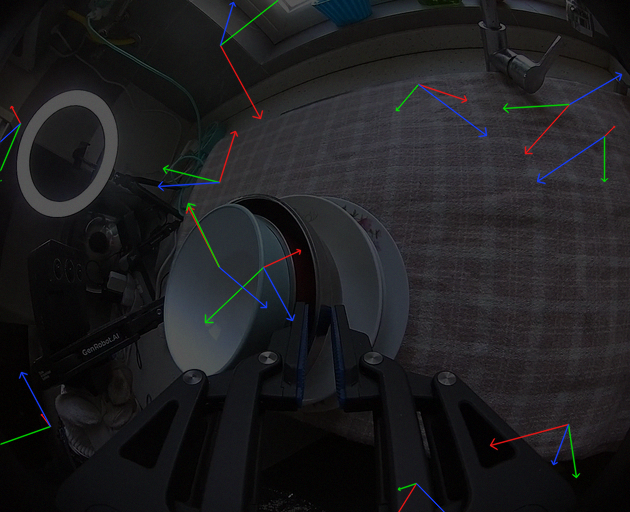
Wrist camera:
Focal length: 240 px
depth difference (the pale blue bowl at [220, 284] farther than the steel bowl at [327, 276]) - 36 mm.
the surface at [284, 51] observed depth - 385 mm.
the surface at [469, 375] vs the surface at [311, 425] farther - The surface at [311, 425].
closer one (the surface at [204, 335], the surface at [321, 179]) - The surface at [204, 335].
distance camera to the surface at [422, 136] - 221 mm.
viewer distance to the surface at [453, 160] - 196 mm.
